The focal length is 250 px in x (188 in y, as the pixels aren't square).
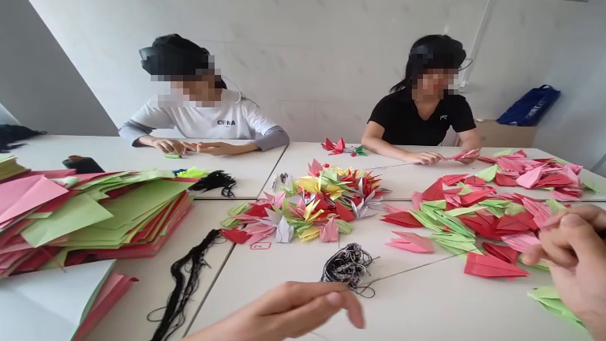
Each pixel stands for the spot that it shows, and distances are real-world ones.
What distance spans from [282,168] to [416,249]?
1.975 ft

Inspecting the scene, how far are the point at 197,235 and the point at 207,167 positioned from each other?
0.42 meters

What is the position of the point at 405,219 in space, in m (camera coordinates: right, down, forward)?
(0.243, 0.153, 0.544)

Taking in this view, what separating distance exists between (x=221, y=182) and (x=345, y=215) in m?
0.40

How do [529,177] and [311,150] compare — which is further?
[311,150]

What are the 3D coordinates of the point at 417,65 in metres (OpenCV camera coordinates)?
(0.492, -0.588, 1.102)

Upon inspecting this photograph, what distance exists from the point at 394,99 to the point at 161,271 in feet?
3.85

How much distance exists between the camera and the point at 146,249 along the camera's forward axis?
51.6cm

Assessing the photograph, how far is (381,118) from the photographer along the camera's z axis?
1204mm

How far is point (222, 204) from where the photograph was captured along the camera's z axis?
28.07 inches

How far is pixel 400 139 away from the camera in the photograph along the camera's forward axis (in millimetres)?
1214

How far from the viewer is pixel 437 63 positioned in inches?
38.91

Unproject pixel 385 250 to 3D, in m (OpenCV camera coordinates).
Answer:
(0.164, 0.213, 0.455)

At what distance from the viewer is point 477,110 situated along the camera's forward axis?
1961 mm

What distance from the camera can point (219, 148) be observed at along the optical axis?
101.6 centimetres

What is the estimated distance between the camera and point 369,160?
97.6 centimetres

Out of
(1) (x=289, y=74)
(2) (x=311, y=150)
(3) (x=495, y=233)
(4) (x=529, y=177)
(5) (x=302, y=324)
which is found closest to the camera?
(5) (x=302, y=324)

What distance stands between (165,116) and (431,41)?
3.718ft

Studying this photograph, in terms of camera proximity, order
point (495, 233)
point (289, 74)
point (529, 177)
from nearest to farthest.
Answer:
point (495, 233)
point (529, 177)
point (289, 74)

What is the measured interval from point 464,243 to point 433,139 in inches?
36.39

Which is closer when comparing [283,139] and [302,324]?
[302,324]

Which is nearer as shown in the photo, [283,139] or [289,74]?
[283,139]

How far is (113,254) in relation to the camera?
49.4 centimetres
